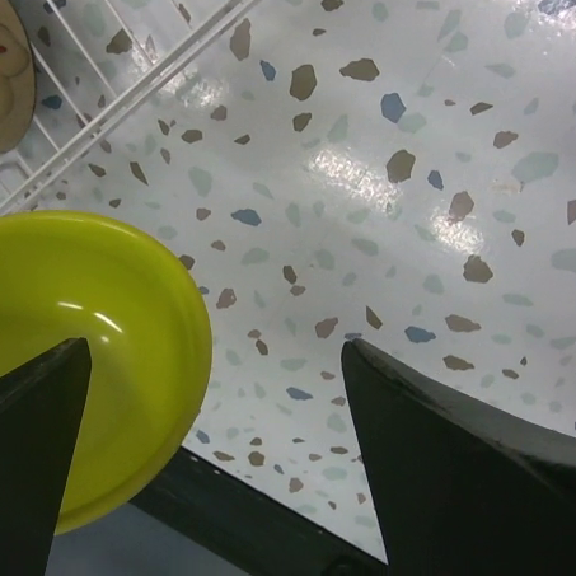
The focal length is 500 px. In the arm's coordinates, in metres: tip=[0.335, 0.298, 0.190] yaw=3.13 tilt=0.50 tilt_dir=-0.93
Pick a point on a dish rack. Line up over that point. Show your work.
Dish rack: pixel (192, 28)
Where the gripper would land: (308, 177)
Offset right in the image ≈ -0.071 m
Offset up in the image ≈ 0.079 m
Image right, in the arm's axes = (cos(yaw), sin(yaw)) = (cos(3.13), sin(3.13)) = (-1.000, 0.012)
Image up, in the arm's axes = (-sin(yaw), cos(yaw)) = (-0.012, -1.000)
Move = offset right × image right + offset up × image up = -0.071 × (-1.000, 0.012) + 0.079 × (-0.012, -1.000) = (0.070, -0.080) m
Goal = tip + move = (0.335, 0.298) + (0.070, -0.080) = (0.405, 0.218) m
Distance to move = √(0.070² + (-0.080)²) = 0.106 m
Lined up to begin with (within 0.02 m)? 0.106 ≥ 0.02, so no
